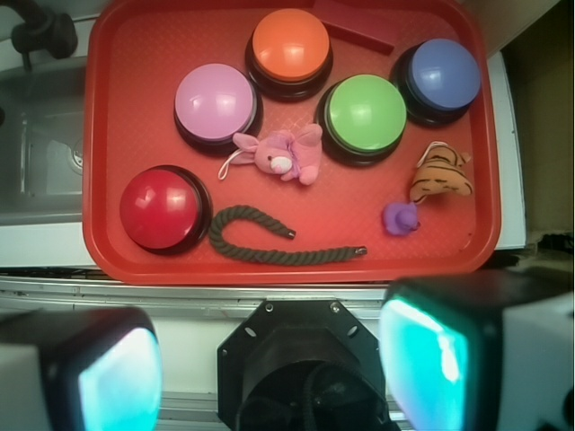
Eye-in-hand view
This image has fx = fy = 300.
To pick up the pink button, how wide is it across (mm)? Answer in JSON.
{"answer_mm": 72}

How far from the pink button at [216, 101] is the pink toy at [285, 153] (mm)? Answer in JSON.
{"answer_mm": 76}

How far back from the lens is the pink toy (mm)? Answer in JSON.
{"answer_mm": 262}

